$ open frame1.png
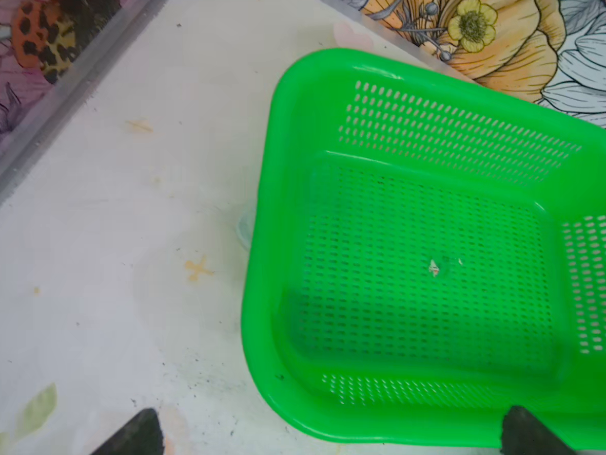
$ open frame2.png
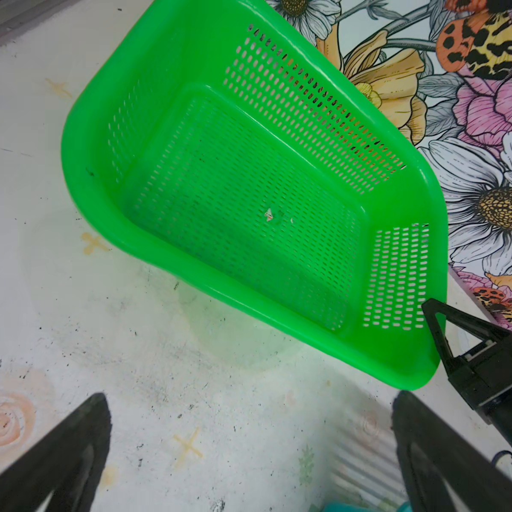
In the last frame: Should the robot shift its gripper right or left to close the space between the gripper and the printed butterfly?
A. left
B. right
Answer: B.
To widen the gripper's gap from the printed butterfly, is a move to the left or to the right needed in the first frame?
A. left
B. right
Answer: B.
